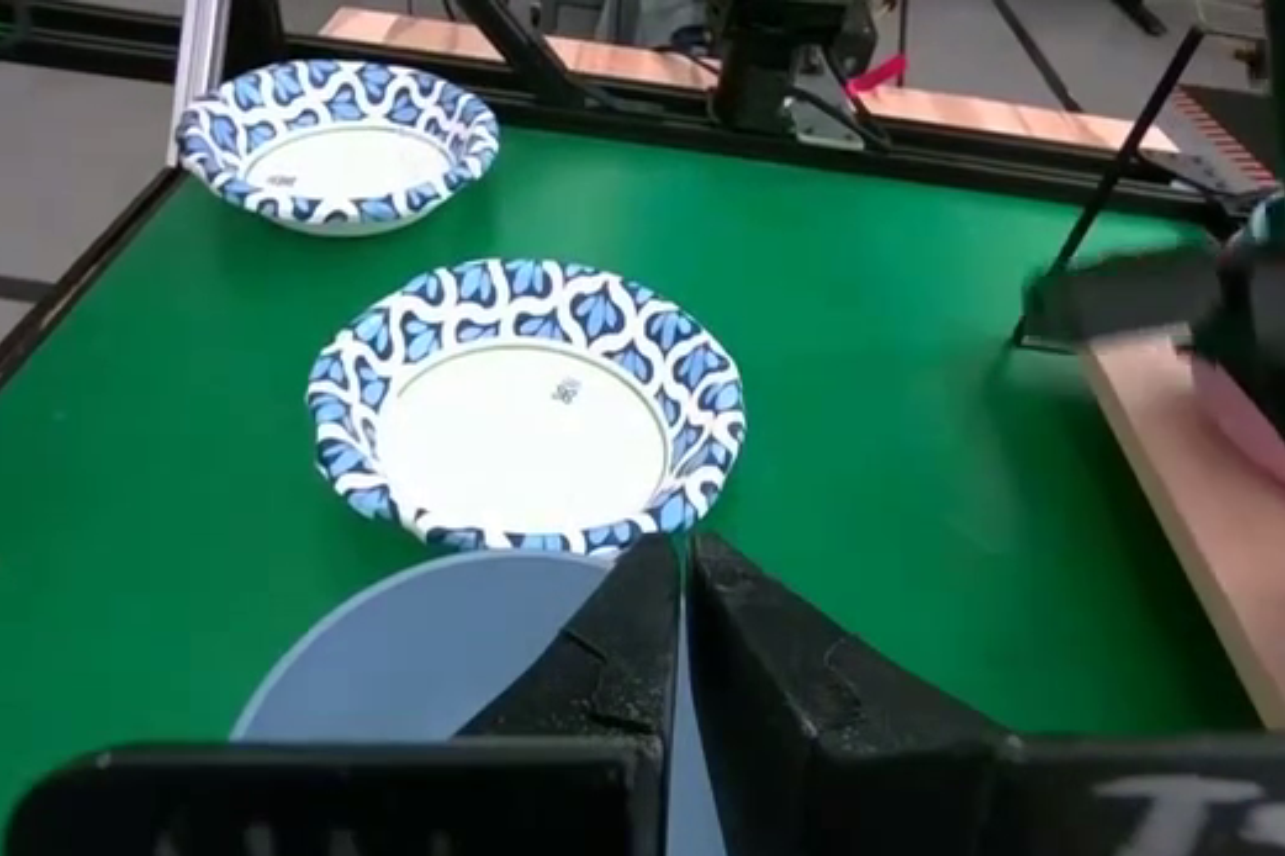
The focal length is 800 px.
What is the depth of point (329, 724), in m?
0.224
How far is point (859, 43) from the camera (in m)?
0.560
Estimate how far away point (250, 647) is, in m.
0.286
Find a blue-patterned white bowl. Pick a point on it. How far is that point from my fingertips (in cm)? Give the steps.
Where the fingertips would meet: pixel (698, 578), depth ~ 10.9 cm
Blue-patterned white bowl: pixel (336, 146), depth ~ 52.9 cm
Ahead = object depth - fingertip depth = 52.9 - 10.9 = 42.0 cm
Right of the fingertips ~ -19.9 cm
Down from the fingertips ~ -21.5 cm
Straight-line distance = sqrt(ahead**2 + right**2 + down**2) = sqrt(42.0**2 + (-19.9)**2 + (-21.5)**2) = 51.2 cm
